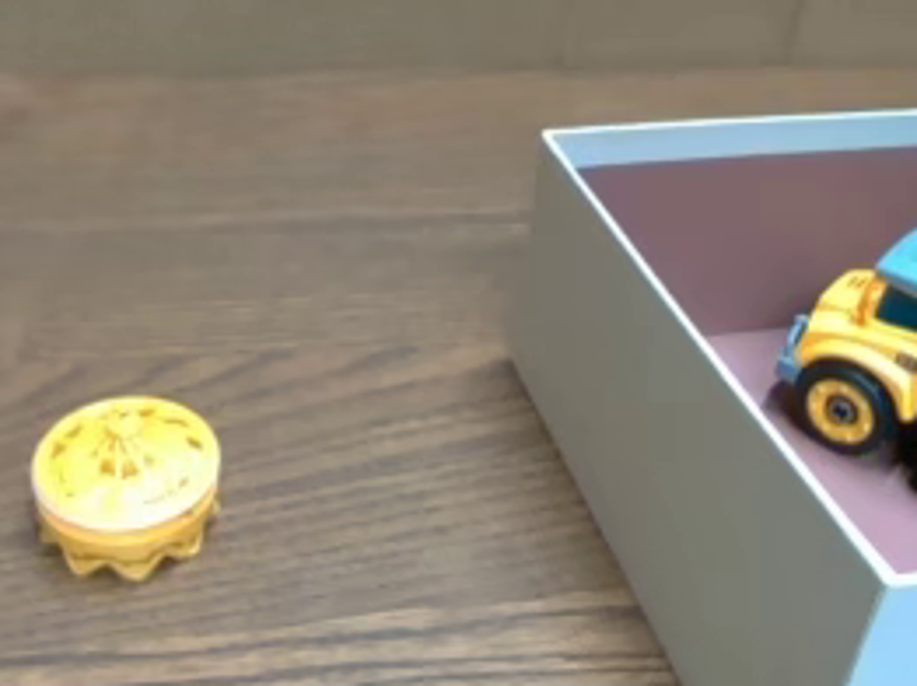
How wide is the yellow round toy from the gripper's point of view? (Unit: cm) Reply in plain English.

Edge to edge, the yellow round toy spans 5 centimetres.

